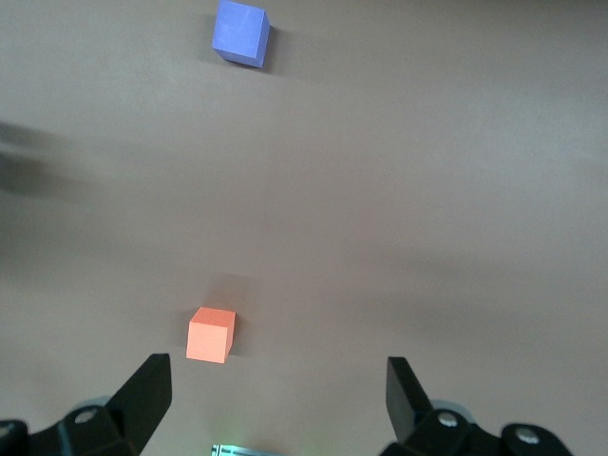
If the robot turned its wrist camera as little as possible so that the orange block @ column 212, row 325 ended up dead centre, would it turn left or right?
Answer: Left
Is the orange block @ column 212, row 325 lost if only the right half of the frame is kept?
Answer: Yes
